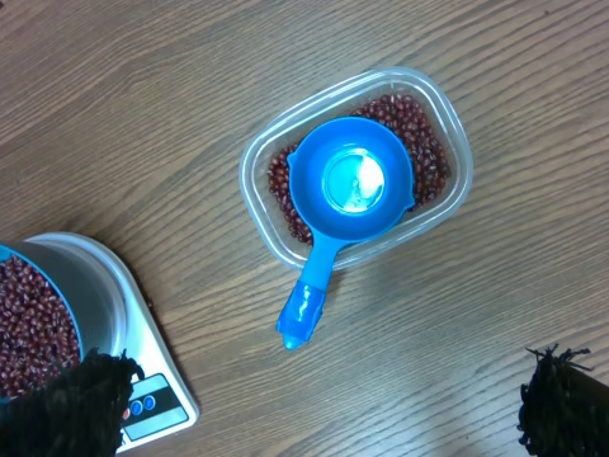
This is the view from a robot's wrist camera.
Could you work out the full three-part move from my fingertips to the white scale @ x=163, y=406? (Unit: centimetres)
left by 16.2, down by 24.4, forward by 20.8
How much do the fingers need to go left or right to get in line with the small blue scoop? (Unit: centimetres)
right by 1.1
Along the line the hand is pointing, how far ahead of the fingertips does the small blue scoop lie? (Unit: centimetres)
23.5
